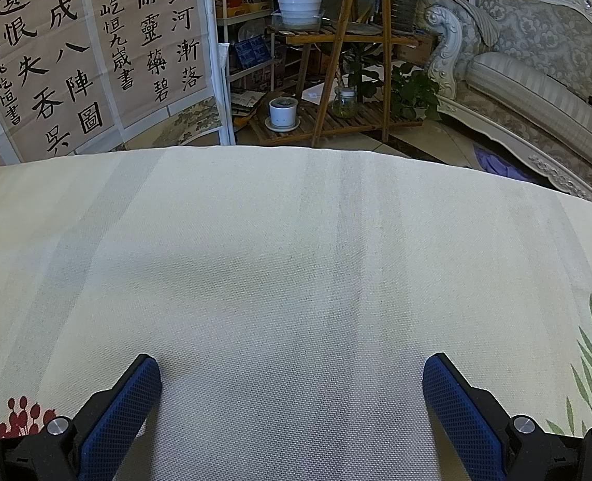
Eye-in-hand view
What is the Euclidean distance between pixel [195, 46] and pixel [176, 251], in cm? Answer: 87.9
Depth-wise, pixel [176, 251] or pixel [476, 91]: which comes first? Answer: pixel [176, 251]
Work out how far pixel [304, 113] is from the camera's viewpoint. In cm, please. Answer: 125.7
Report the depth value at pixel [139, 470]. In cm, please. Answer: 7.9
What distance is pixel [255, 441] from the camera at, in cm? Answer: 9.1
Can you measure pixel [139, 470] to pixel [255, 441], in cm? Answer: 4.4
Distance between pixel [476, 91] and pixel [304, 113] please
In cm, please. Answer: 83.5
